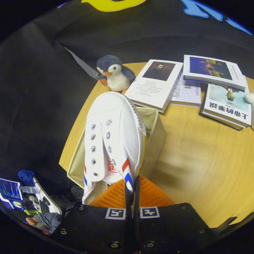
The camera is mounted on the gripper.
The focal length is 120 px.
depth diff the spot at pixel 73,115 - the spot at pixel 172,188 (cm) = 74
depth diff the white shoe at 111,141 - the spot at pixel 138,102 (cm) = -29
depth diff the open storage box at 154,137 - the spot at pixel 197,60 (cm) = -6
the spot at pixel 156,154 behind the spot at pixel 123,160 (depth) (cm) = 21
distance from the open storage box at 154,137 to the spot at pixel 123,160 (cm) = 16
